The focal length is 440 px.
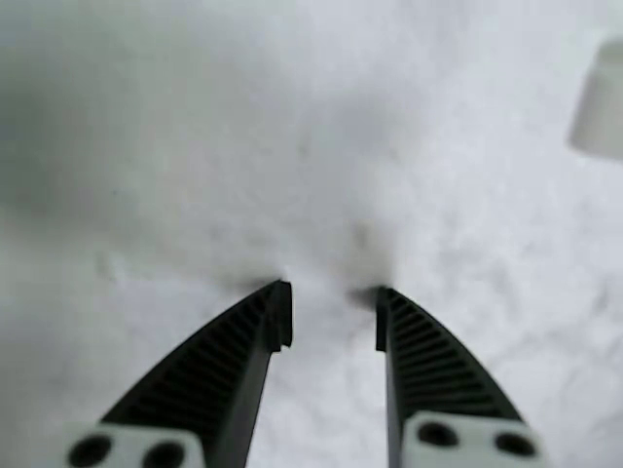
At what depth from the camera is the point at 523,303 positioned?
0.152m

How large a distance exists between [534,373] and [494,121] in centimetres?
10.4

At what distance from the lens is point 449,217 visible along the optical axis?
13.6cm

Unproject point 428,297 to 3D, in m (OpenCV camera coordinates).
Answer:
(0.041, 0.022, 0.151)

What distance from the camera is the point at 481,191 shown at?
5.16 inches

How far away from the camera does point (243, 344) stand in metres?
0.106

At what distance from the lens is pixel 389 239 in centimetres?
14.0

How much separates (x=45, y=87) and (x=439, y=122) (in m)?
0.107

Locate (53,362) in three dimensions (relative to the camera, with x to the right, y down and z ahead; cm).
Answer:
(-10.1, 5.0, 17.2)

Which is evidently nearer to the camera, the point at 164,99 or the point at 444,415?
the point at 444,415

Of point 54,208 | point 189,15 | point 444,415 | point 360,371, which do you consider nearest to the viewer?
point 444,415

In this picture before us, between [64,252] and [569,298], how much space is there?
0.557ft

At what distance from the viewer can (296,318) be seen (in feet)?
0.518

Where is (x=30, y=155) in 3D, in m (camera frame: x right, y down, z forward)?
(-0.081, -0.023, 0.128)

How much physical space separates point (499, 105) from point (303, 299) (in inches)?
3.37

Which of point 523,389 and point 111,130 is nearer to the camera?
point 111,130

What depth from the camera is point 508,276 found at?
0.146 meters

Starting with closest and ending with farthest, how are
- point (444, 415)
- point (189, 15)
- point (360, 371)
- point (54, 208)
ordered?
point (444, 415), point (189, 15), point (54, 208), point (360, 371)

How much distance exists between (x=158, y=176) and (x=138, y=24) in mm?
41

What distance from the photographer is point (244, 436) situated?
9.7 centimetres

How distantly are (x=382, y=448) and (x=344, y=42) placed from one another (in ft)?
0.549

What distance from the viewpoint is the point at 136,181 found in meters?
0.131
